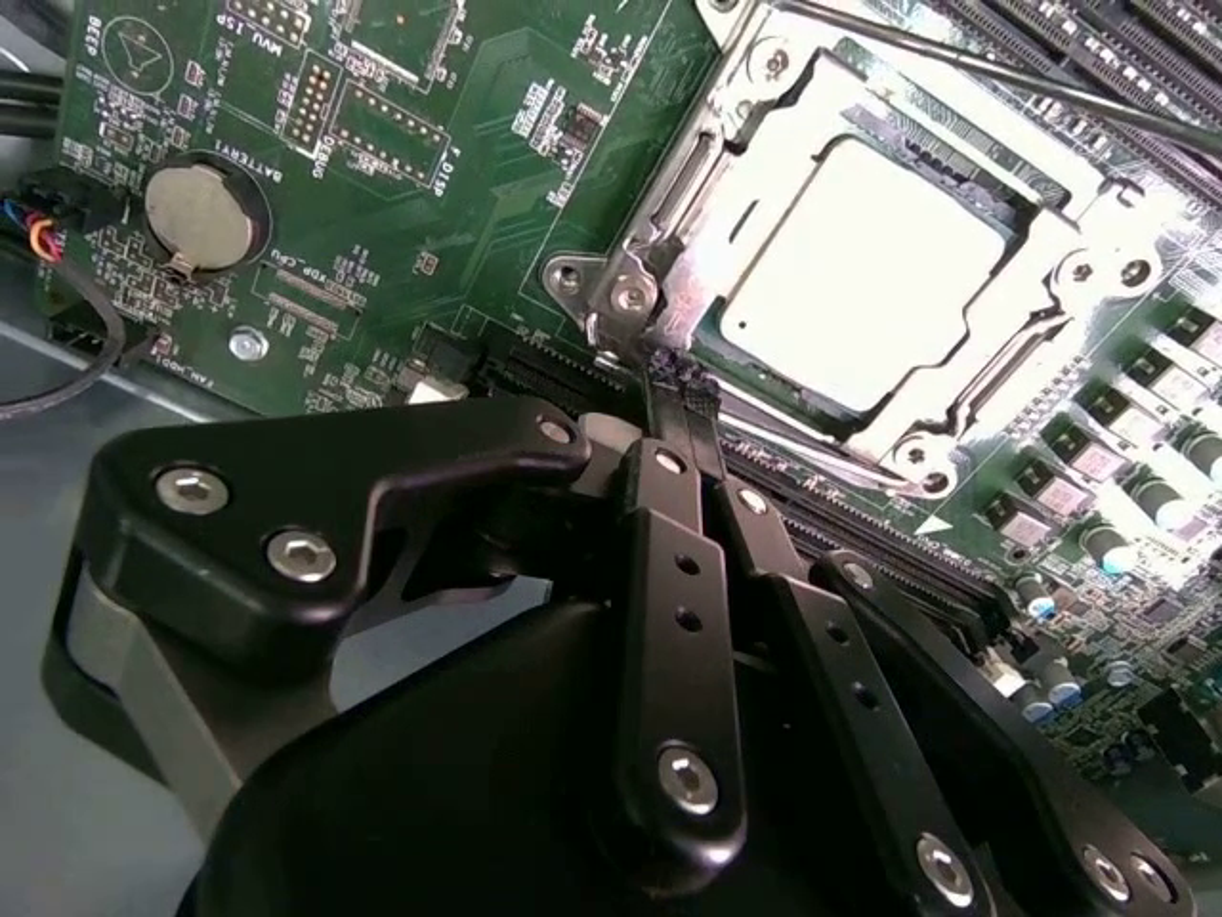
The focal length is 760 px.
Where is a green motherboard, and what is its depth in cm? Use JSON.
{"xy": [442, 170], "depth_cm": 14.0}
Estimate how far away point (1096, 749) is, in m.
0.215
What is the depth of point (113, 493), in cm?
6.8
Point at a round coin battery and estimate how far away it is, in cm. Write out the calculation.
Pixel: (197, 214)
Opposite edges: (152, 234), (261, 188)
Span in pixels = √((261 − 152)² + (234 − 188)²) = 118 px
Physical span ≈ 2.3 cm
Distance = focal length × physical span / span in pixels = 760 × 2.3 / 118 = 14.8 cm
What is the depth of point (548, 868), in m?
0.060
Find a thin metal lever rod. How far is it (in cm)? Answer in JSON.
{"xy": [1003, 73], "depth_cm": 12.5}
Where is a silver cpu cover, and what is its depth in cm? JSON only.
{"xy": [764, 136], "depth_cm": 12.8}
